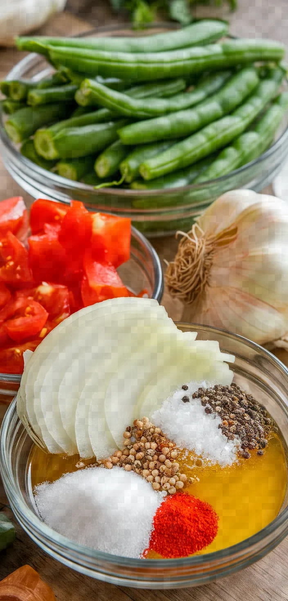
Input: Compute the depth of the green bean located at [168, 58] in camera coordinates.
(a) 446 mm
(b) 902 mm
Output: (a)
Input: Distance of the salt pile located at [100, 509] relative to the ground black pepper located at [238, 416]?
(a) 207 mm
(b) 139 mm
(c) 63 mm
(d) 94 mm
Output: (c)
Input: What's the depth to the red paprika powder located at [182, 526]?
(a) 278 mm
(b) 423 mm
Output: (a)
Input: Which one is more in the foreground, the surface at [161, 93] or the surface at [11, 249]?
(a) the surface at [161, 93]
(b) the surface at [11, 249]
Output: (b)
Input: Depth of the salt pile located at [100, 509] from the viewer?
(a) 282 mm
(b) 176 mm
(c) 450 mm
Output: (a)
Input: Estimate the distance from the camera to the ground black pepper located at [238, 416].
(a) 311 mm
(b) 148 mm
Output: (a)
